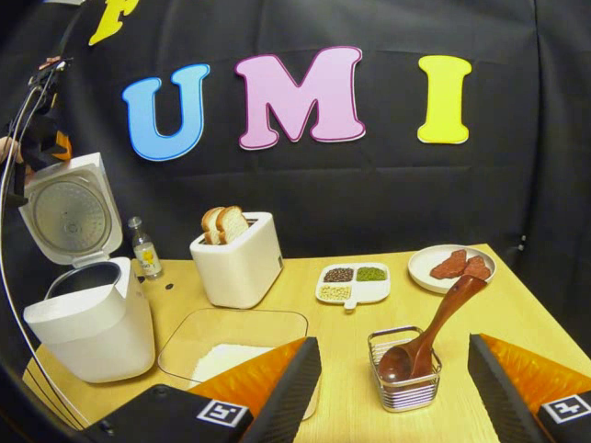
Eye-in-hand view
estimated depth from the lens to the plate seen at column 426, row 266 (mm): 607
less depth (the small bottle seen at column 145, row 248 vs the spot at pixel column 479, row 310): spot at pixel column 479, row 310
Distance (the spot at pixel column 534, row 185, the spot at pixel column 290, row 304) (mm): 868
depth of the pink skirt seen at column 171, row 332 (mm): No pink skirt in view.
